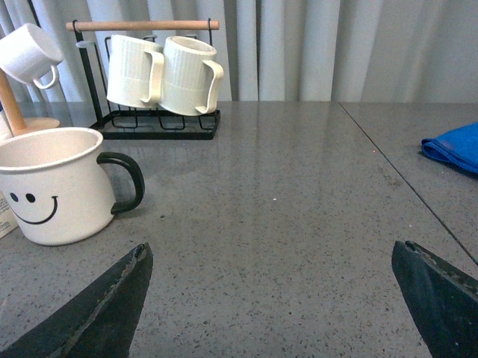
1. How far do I need to slide sideways to line up with the blue cloth at (455, 147)?
29.4 cm right
2. Would a 12 cm advance of the TCP along its approach vector fall short of the blue cloth at (455, 147)?
Yes
